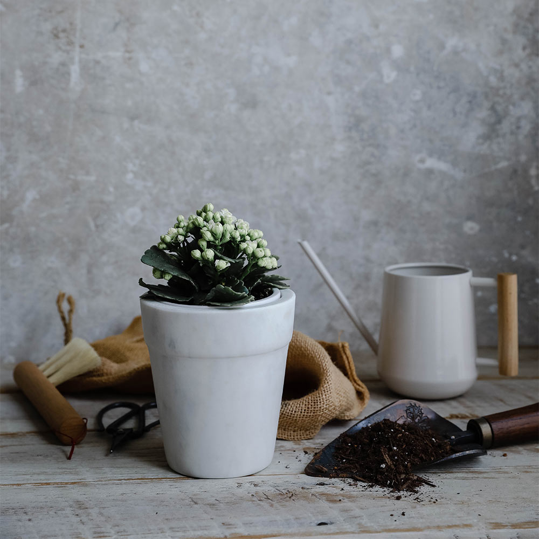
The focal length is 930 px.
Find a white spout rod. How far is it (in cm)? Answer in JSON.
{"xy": [338, 295], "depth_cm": 99.9}
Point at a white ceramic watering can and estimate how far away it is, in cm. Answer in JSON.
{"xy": [433, 326], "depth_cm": 96.6}
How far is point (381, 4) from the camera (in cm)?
112.3
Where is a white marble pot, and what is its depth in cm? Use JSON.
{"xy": [219, 381], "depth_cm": 79.8}
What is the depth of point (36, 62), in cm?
109.3
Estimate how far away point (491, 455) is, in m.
0.86
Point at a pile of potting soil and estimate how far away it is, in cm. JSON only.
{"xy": [388, 454], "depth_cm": 82.6}
